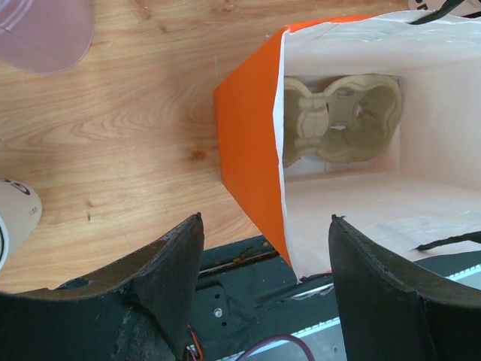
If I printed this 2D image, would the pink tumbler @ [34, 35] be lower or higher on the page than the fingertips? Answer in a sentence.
In the 2D image, the pink tumbler @ [34, 35] appears higher than the fingertips.
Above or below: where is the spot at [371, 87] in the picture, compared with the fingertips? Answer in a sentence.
The spot at [371, 87] appears above the fingertips in the picture.
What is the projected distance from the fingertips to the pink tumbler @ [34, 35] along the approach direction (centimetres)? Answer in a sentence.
Projected onto the approach axis, the distance from the fingertips to the pink tumbler @ [34, 35] comes to 14.7 cm.
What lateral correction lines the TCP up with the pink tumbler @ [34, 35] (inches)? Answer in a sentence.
With respect to the gripper tips, the lateral displacement of the pink tumbler @ [34, 35] is 6.6 in left.
